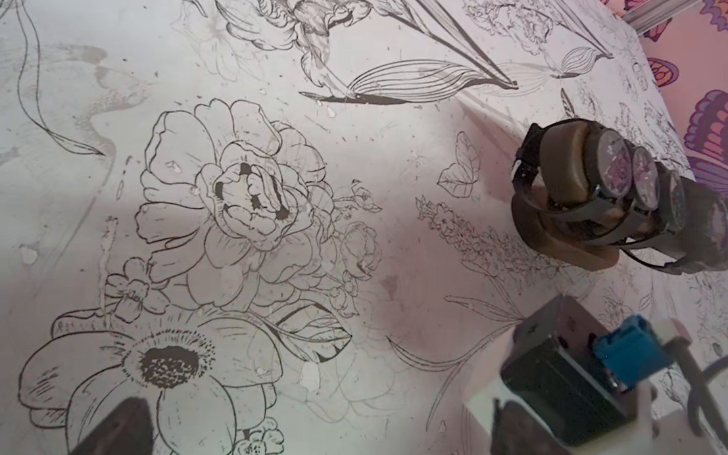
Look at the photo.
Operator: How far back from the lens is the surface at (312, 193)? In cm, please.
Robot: 24.3 cm, roughly.
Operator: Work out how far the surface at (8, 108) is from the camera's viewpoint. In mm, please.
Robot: It's 159 mm away.
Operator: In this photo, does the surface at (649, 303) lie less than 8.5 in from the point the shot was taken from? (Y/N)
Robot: N
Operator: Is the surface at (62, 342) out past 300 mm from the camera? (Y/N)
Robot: N
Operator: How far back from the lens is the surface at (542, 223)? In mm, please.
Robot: I'd say 347 mm.
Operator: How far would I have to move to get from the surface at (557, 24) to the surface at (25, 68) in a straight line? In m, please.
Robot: It's about 0.577 m.
